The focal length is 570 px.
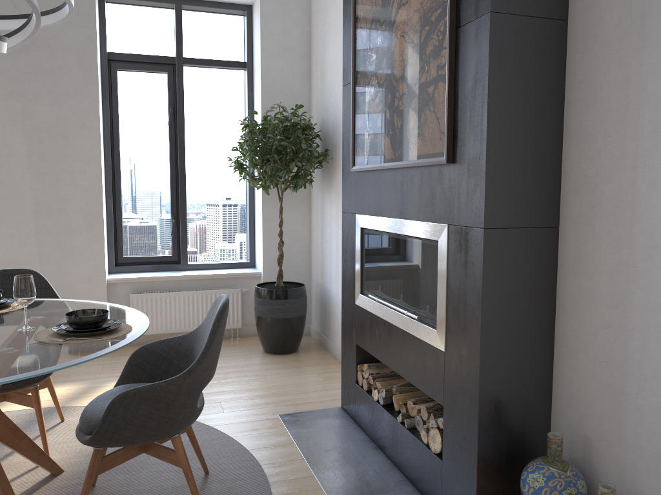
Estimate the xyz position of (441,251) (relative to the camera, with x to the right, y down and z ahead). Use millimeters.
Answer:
(442, 14, 2286)

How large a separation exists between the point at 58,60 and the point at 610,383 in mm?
4386

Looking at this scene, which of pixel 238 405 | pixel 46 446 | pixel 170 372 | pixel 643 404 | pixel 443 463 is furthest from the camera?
pixel 238 405

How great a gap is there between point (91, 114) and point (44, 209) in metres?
0.84

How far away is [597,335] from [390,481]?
122 cm

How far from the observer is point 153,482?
261cm

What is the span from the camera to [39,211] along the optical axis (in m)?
4.49

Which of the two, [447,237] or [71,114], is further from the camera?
[71,114]

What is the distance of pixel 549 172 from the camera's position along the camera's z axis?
2.07m

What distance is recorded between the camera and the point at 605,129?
188cm

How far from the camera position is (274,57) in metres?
4.95

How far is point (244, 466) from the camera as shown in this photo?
9.03 ft

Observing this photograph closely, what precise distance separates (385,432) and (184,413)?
1.14 metres

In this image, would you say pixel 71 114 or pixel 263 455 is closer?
pixel 263 455

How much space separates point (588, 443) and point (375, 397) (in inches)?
47.8

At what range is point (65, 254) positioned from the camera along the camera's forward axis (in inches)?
180

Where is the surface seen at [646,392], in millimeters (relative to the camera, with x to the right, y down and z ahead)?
(970, 445, 1756)

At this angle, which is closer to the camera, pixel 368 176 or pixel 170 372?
pixel 170 372

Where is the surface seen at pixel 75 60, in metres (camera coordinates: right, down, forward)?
(-1.99, -1.46, 4.47)

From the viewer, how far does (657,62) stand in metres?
1.69

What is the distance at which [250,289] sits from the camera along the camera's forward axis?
17.2 ft

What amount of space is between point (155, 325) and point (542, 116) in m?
3.81

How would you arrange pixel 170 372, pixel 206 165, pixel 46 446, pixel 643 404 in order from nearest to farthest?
pixel 643 404 < pixel 170 372 < pixel 46 446 < pixel 206 165
